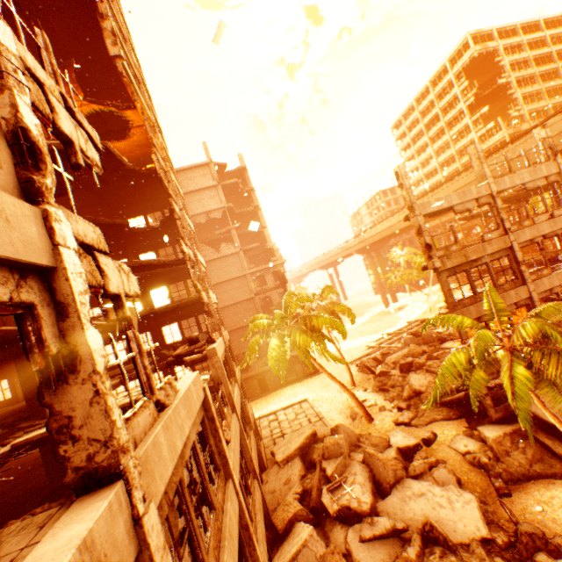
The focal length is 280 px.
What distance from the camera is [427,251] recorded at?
50.1ft

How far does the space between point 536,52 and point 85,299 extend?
75.7m

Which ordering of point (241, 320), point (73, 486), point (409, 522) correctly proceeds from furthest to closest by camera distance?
point (241, 320) > point (409, 522) > point (73, 486)

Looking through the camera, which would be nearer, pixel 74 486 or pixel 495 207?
pixel 74 486

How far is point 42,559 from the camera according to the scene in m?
2.07

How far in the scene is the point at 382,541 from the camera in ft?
34.1

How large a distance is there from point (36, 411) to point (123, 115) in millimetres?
16346

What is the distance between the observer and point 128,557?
2629 millimetres

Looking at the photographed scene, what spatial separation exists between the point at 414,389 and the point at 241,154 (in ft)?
127

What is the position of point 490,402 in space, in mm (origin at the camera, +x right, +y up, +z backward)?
(11168, -6485, -14984)

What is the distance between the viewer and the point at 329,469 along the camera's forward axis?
1364 centimetres

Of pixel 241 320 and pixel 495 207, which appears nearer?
pixel 495 207

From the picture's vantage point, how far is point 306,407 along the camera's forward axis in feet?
86.0

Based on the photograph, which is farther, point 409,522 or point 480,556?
point 409,522

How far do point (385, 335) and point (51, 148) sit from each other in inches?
1241

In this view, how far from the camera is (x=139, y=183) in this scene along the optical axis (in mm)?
19156

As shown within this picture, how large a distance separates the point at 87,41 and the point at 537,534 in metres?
29.5

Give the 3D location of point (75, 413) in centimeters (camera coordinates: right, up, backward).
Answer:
(-212, -136, -289)

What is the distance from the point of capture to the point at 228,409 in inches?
467

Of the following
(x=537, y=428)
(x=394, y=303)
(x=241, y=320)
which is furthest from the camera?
(x=394, y=303)

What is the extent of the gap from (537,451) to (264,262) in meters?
38.8

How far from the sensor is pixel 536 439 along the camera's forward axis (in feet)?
43.4

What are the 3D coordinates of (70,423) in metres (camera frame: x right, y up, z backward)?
(-2.15, -1.46, -2.88)
